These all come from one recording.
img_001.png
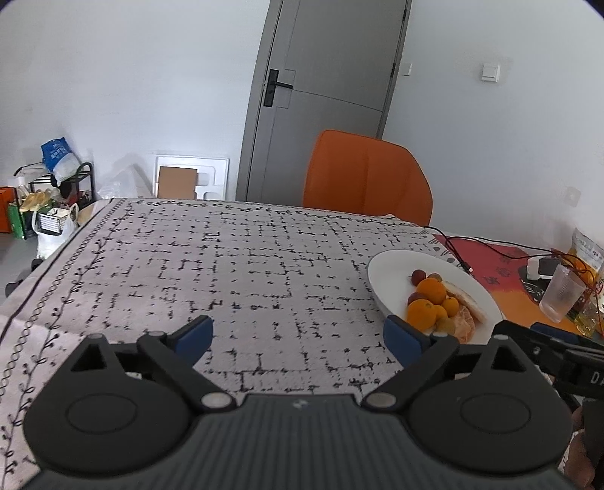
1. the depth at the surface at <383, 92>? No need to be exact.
roughly 156 cm
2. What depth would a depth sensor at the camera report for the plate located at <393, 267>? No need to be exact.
roughly 39 cm
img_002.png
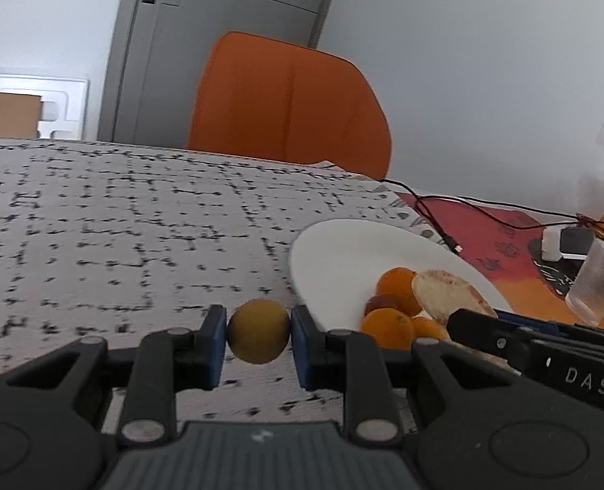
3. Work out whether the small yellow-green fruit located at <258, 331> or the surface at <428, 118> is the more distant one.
the surface at <428, 118>
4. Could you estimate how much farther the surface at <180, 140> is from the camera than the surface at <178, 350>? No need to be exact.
roughly 156 cm
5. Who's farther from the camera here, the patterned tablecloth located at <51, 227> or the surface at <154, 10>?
the surface at <154, 10>
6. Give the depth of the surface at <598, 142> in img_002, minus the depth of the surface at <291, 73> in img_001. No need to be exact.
-73 cm
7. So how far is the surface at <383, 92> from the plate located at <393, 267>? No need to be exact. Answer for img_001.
roughly 164 cm
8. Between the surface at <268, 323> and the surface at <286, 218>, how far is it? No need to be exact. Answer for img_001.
roughly 27 cm
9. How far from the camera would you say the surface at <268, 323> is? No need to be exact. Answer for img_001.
roughly 28 cm
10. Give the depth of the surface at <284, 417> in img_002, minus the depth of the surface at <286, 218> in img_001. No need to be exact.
-31 cm
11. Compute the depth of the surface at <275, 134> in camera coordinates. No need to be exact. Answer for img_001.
roughly 159 cm
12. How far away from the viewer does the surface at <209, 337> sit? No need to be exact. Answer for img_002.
roughly 11 cm
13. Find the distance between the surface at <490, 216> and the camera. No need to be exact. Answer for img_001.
roughly 91 cm
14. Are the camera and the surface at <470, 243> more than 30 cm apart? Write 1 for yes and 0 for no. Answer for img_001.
1
